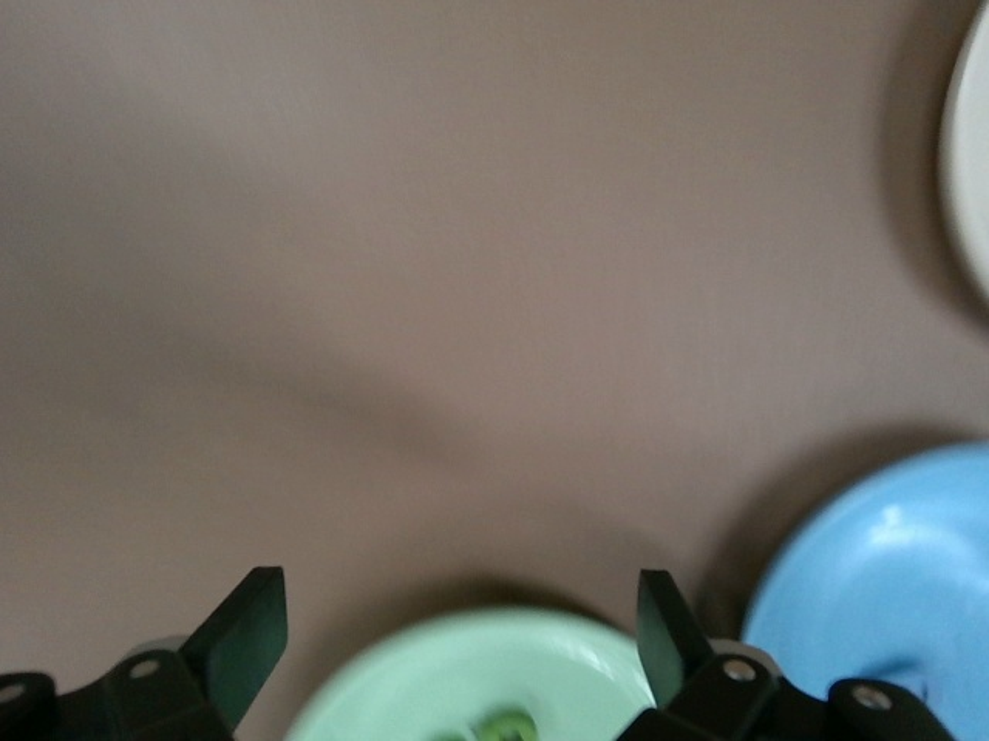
1. What's the distance between the gripper's fingertips and the pale green plate at (452,675)?
5.1 inches
2. Straight-line distance, gripper fingertips to the blue plate at (876,593)?
8.5 inches
